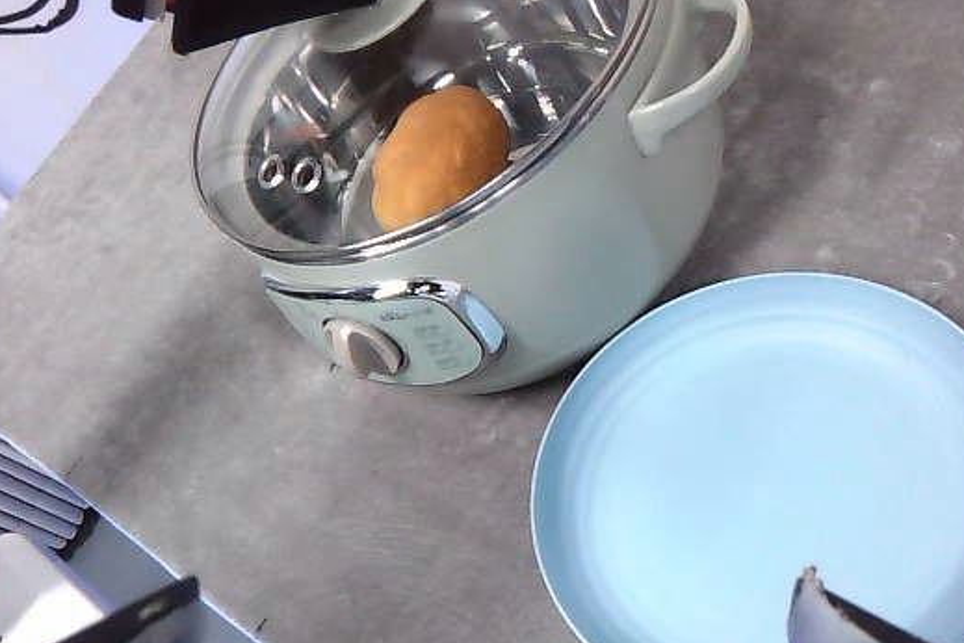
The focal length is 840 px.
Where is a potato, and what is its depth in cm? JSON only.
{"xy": [437, 153], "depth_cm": 40.3}
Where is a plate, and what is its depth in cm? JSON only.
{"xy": [784, 489], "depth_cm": 36.2}
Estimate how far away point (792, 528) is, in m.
0.35
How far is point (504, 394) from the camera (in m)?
0.45
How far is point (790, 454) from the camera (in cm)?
36.8
